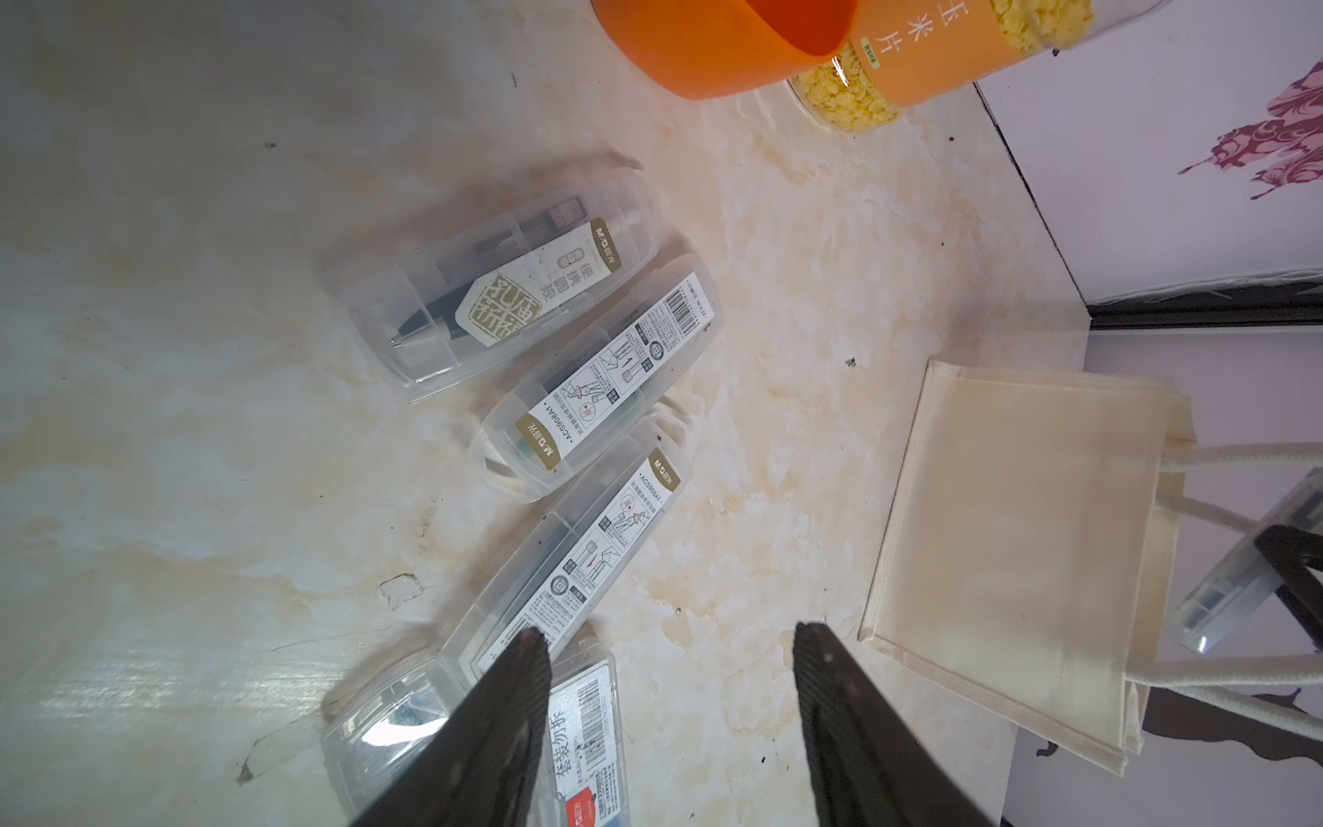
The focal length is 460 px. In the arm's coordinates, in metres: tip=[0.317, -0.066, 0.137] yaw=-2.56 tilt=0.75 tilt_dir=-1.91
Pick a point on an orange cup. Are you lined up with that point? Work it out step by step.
Orange cup: pixel (710, 47)
Where the gripper would land if lowered vertically: (492, 515)
Offset right in the image ≈ 0.072 m
Offset up in the image ≈ 0.177 m
Image right, in the arm's axes = (cos(yaw), sin(yaw)) = (cos(-2.56), sin(-2.56)) = (-0.836, -0.549)
Image up, in the arm's axes = (-sin(yaw), cos(yaw)) = (0.549, -0.836)
Move = offset right × image right + offset up × image up = 0.072 × (-0.836, -0.549) + 0.177 × (0.549, -0.836) = (0.037, -0.188) m
Target = tip + move = (0.317, -0.066) + (0.037, -0.188) = (0.354, -0.254) m
Distance to move = √(0.037² + (-0.188)²) = 0.192 m
Lined up (within 0.02 m)? 0.192 ≥ 0.02, so no
